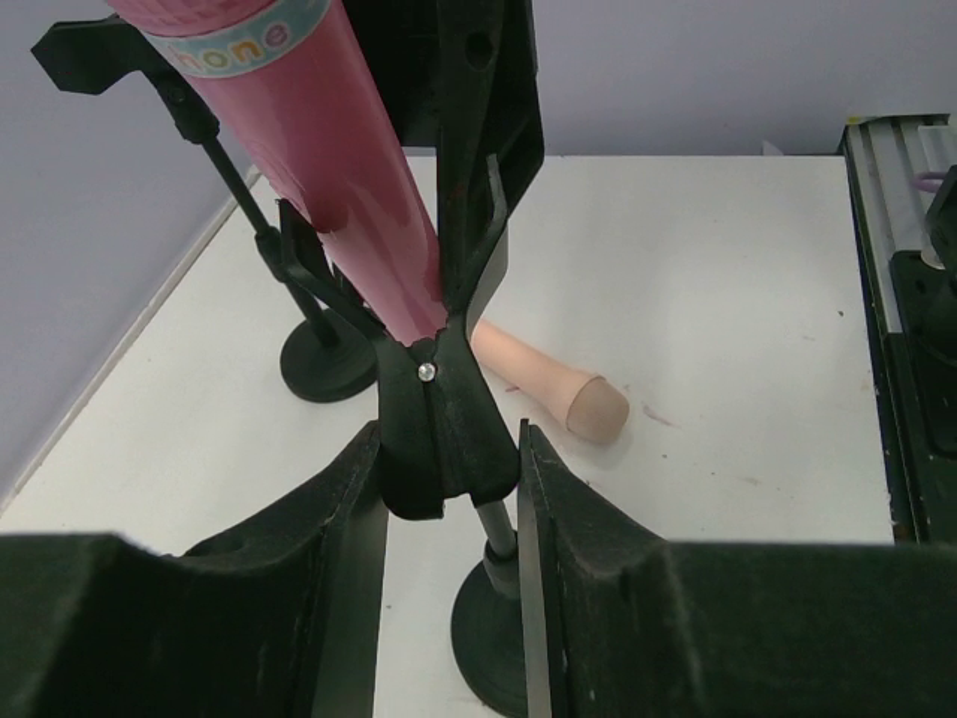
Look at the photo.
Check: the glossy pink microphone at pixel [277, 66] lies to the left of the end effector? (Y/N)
Y
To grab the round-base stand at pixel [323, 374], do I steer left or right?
The lateral correction needed for the round-base stand at pixel [323, 374] is to the left.
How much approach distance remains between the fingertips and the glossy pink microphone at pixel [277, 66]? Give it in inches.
Moving straight along its axis, the tool tip reaches the level of the glossy pink microphone at pixel [277, 66] after 1.1 inches.
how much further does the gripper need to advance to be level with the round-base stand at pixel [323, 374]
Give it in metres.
Along where the gripper points, the separation between its tips and the round-base stand at pixel [323, 374] is 0.254 metres.
